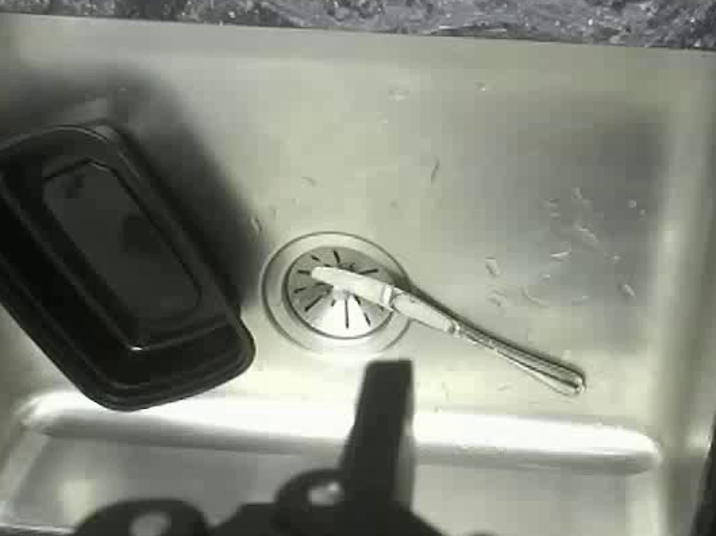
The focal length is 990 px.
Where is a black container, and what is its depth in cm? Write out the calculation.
Position in the image: (89, 258)
Edge pixels: (6, 142), (187, 394)
Span in pixels = √((187 - 6)² + (394 - 142)²) = 310 px
Physical span ≈ 21.6 cm
Distance = focal length × physical span / span in pixels = 990 × 21.6 / 310 = 69.0 cm
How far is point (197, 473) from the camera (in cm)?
76.8
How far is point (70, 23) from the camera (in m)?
0.638
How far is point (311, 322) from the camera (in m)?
0.776
